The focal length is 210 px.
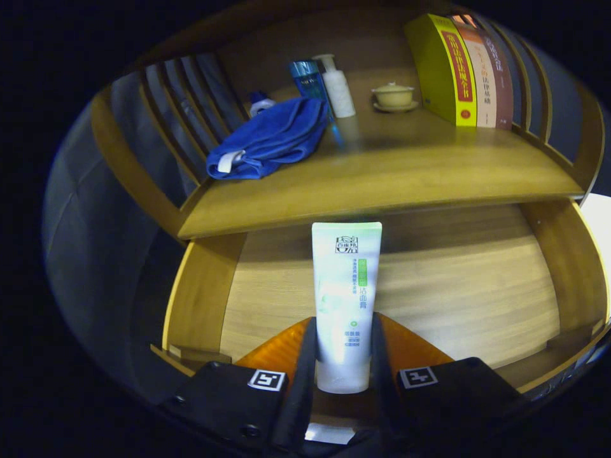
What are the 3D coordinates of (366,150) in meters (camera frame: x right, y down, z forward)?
(0.073, -0.115, 0.238)

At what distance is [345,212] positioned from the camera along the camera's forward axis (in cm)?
17.9

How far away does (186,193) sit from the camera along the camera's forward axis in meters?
0.291

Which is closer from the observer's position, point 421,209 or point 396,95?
point 421,209

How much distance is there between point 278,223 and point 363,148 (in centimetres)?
15.5

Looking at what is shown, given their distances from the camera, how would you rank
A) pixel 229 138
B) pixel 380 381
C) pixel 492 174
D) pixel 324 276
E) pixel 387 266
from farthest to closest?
1. pixel 229 138
2. pixel 387 266
3. pixel 492 174
4. pixel 324 276
5. pixel 380 381

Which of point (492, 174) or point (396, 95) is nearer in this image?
point (492, 174)

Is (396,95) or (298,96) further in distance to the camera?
(298,96)

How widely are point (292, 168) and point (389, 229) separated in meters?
0.158

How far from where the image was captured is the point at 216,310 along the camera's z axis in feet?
0.881

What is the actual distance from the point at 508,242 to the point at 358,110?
1.327ft

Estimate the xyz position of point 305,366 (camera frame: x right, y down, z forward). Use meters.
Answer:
(-0.004, 0.071, 0.076)

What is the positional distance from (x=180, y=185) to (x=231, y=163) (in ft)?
0.337

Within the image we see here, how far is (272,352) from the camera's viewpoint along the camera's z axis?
9.1cm

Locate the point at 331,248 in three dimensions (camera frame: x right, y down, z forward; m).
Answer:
(0.014, 0.012, 0.111)

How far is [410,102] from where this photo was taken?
0.283 m

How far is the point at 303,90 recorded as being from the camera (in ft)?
0.999

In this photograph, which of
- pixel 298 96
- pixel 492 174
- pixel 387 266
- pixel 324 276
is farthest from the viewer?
pixel 298 96

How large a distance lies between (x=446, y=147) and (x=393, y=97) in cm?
17.6

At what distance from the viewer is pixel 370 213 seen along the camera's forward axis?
172 millimetres

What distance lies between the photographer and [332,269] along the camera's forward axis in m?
0.111

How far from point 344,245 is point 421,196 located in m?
0.101

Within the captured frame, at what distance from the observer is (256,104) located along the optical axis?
360 millimetres
